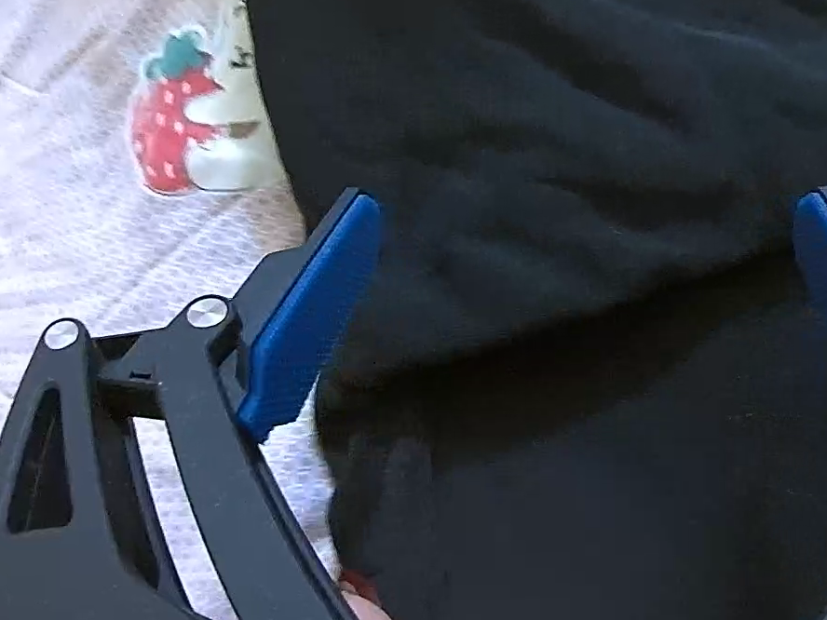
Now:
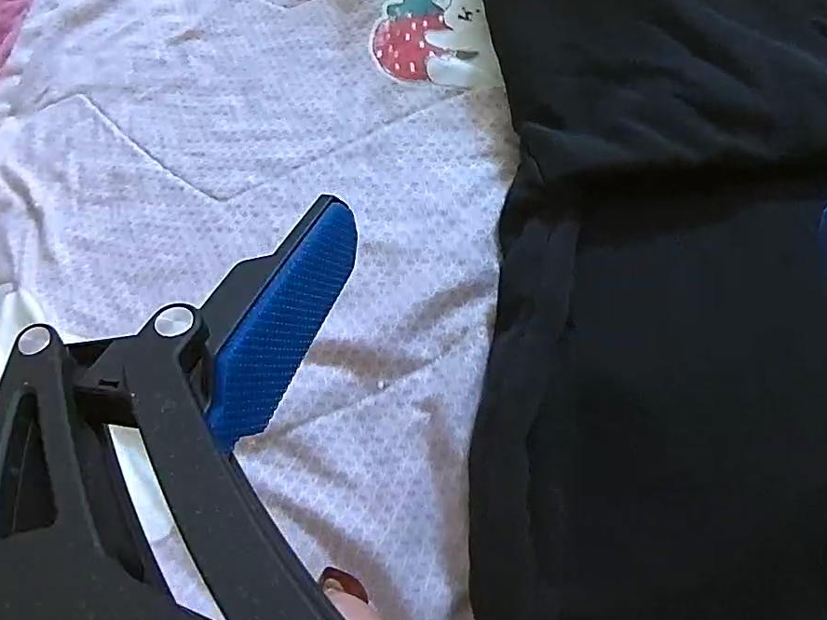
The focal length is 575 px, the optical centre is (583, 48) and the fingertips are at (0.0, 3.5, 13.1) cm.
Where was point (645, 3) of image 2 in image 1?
[484, 1]
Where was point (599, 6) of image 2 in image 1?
[410, 21]
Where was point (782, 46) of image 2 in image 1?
[721, 36]
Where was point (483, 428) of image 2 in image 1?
out of view
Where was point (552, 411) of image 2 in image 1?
out of view
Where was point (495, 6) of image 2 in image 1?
[259, 46]
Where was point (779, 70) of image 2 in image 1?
[721, 84]
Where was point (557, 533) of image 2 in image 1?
out of view
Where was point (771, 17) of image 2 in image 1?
out of view
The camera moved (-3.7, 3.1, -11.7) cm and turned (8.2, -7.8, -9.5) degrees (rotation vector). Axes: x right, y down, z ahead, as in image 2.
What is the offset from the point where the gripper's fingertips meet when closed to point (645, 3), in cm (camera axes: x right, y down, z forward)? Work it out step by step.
Same point in image 1: (484, 1)
Lens distortion: small
Corrected for the turn = (484, 1) rotated by (-8.2, 7.8, 9.5) degrees = (565, 74)
Disparity in x = 565 - 645 = -80 px
Pixels from centre = 565 - 583 = -18 px
Depth = (focal length · move right - pixels from centre · move ahead) / disparity = (575 · (-3.7) - (-18) · (-11.7)) / (-80) = (-2127.5 - 210.6) / (-80) = -2338.1 / (-80) = 29.2 cm
Right of the camera = (x - centre x) · depth / focal length = (645 - 583) · 29.2 / 575 = 3.1 cm
Down from the camera = (y - centre y) · depth / focal length = (3 - 48) · 29.2 / 575 = -2.3 cm
Offset = (right, down, depth) - fingertips = (3.1, -2.3, 29.2) - (0.0, 3.5, 13.1) = (3.1, -5.8, 16.1) cm
Between the fingers? no
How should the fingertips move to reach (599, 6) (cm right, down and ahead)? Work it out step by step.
Same point in image 1: (410, 21)
Lens distortion: small
Corrected for the turn = (410, 21) rotated by (-8.2, 7.8, 9.5) degrees = (492, 82)
Disparity in x = 492 - 599 = -107 px
Pixels from centre = 492 - 583 = -91 px
Depth = (focal length · move right - pixels from centre · move ahead) / disparity = (575 · (-3.7) - (-91) · (-11.7)) / (-107) = (-2127.5 - 1064.7) / (-107) = -3192.2 / (-107) = 29.8 cm
Right of the camera = (x - centre x) · depth / focal length = (599 - 583) · 29.8 / 575 = 0.8 cm
Down from the camera = (y - centre y) · depth / focal length = (6 - 48) · 29.8 / 575 = -2.2 cm
Offset = (right, down, depth) - fingertips = (0.8, -2.2, 29.8) - (0.0, 3.5, 13.1) = (0.8, -5.7, 16.7) cm
Between the fingers? no
